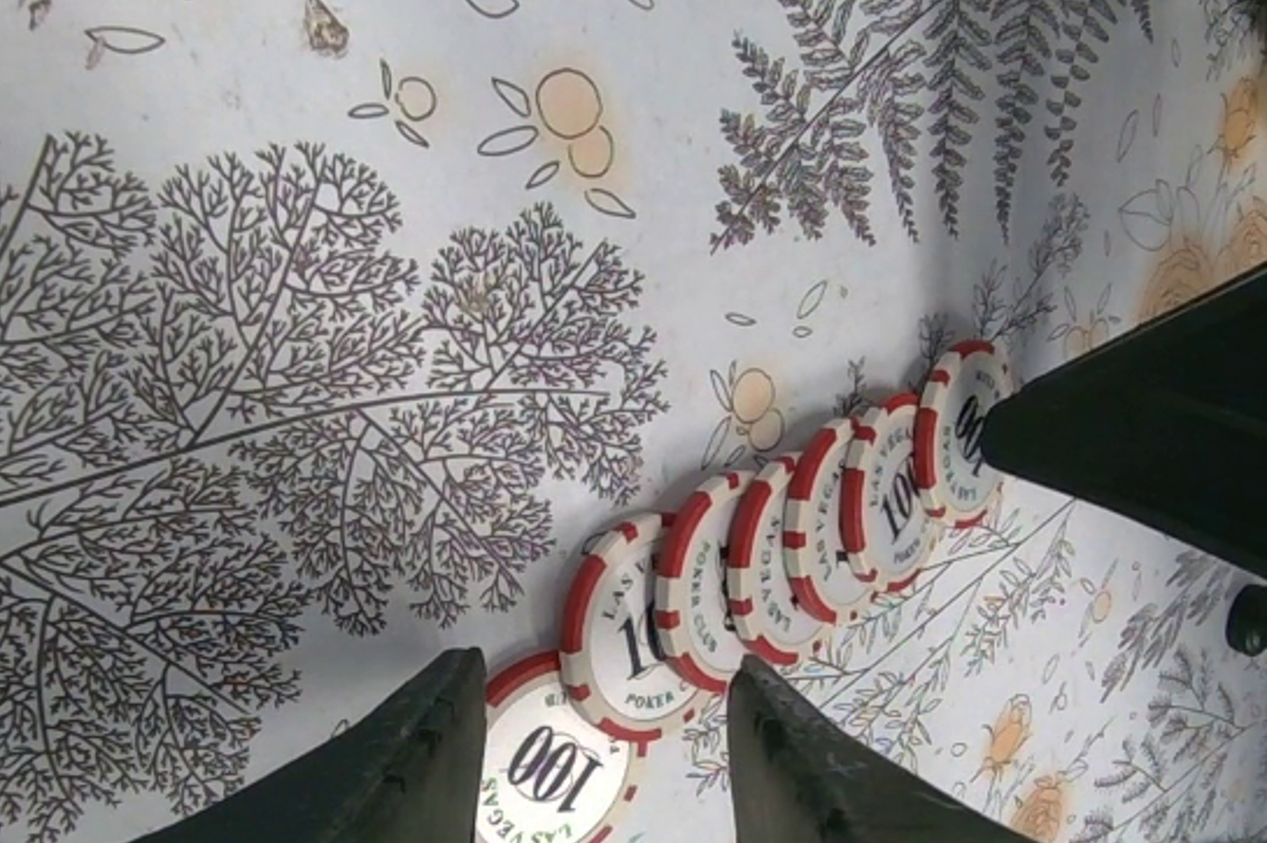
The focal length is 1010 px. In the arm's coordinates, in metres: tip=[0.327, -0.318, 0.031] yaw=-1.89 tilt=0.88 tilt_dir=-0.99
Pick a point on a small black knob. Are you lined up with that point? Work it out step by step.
Small black knob: pixel (1265, 625)
Going straight down, the gripper lands at: (549, 650)
Offset right in the image ~ 0.272 m
Offset up in the image ~ -0.044 m (measured parallel to the ground, though from here the point appears above the landing spot)
Image right, in the arm's axes = (cos(yaw), sin(yaw)) = (cos(-1.89), sin(-1.89)) = (-0.314, -0.949)
Image up, in the arm's axes = (-sin(yaw), cos(yaw)) = (0.949, -0.314)
Move = offset right * image right + offset up * image up = 0.272 * (-0.314, -0.949) + (-0.044) * (0.949, -0.314) = (-0.127, -0.244) m
Goal = tip + move = (0.327, -0.318) + (-0.127, -0.244) = (0.200, -0.562) m
Length of the move = sqrt((-0.127)**2 + (-0.244)**2) = 0.275 m
Lined up (within 0.02 m)? 0.275 >= 0.02, so no
